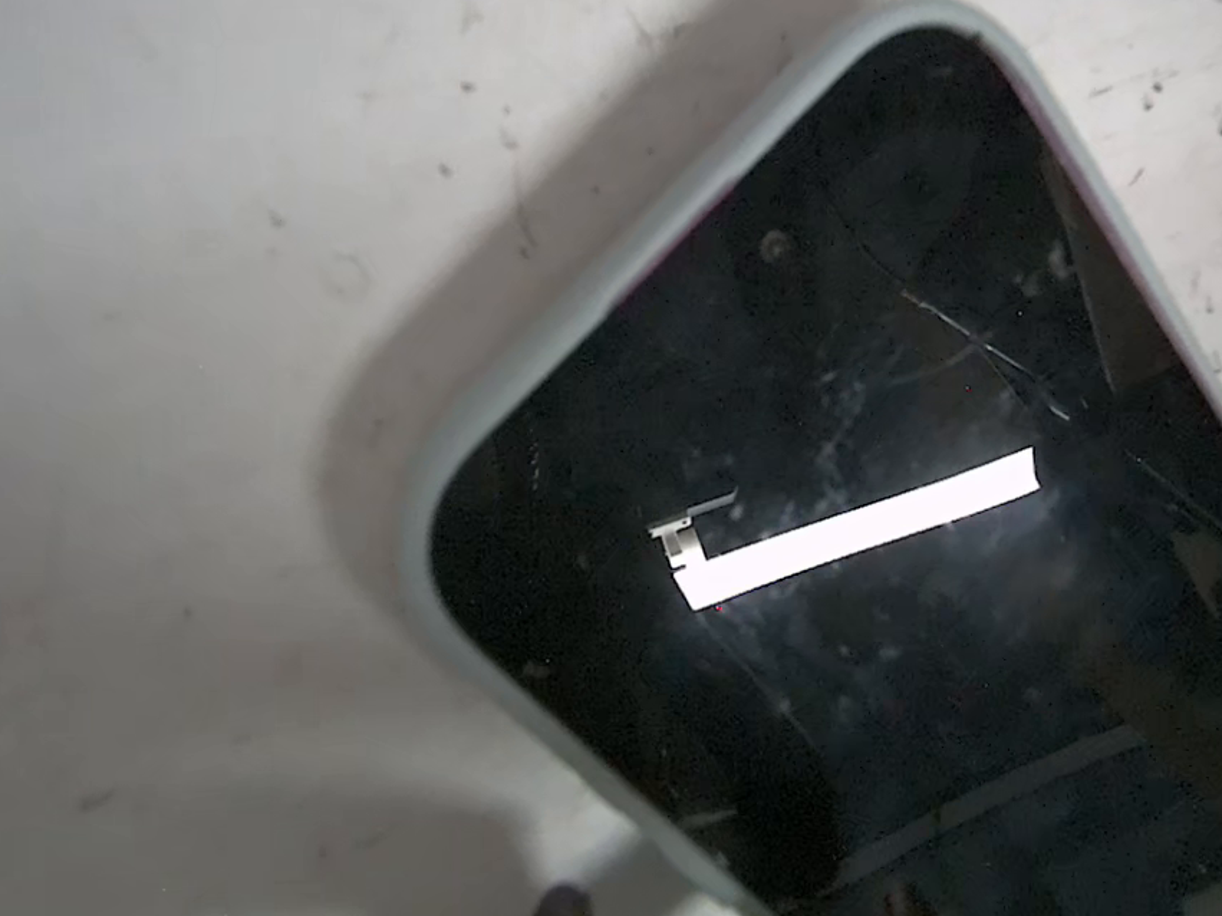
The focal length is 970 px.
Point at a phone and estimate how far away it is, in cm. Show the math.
Position in the image: (853, 540)
Edge pixels: (743, 908), (1213, 396)
Apparent size = √((1213 − 743)² + (908 − 396)²) = 695 px
Actual size ≈ 7.1 cm
Distance = focal length × actual size / apparent size = 970 × 7.1 / 695 = 9.9 cm
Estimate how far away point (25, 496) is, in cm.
7.5
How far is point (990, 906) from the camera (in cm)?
10.7
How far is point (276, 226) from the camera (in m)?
0.080
